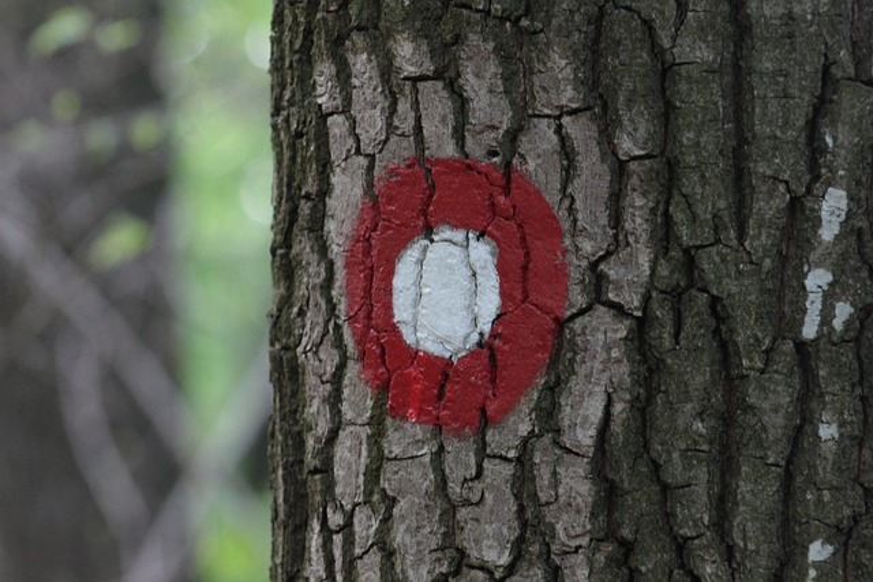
Give me the direct distance from the painted trail marker seen at column 456, row 289 to the white paint smudge on bark seen at column 815, row 300. Give it in centimetres. Return JSON. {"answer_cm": 16.2}
how wide the white painted circle seen at column 446, row 292 is? Give it in centimetres. Return JSON. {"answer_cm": 5.0}
Would a 20cm slot accommodate the painted trail marker seen at column 456, row 289 widthwise? Return JSON. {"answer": true}
Grasp planning: width of the green leaf seen at column 62, row 30? Give it in centimetres. Return JSON. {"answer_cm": 3.4}
